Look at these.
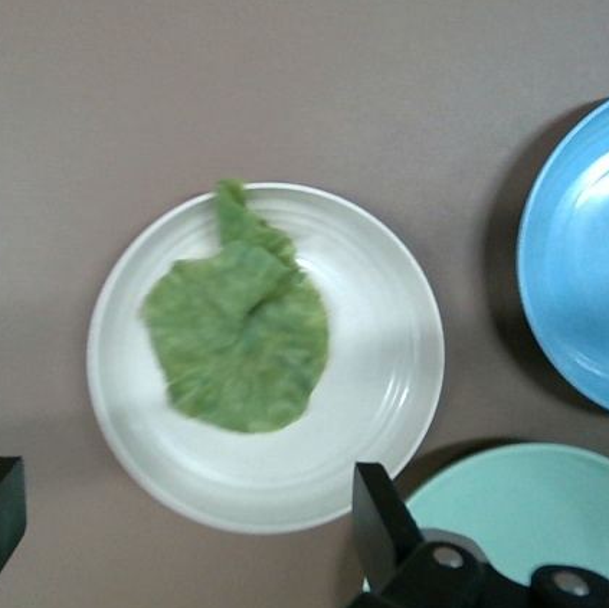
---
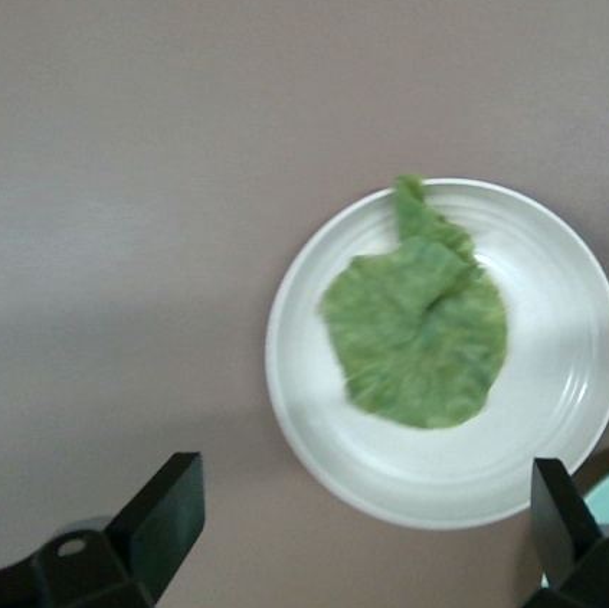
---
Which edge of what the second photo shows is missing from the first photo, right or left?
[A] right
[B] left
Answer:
[B] left
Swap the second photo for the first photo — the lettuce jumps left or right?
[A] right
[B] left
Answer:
[B] left
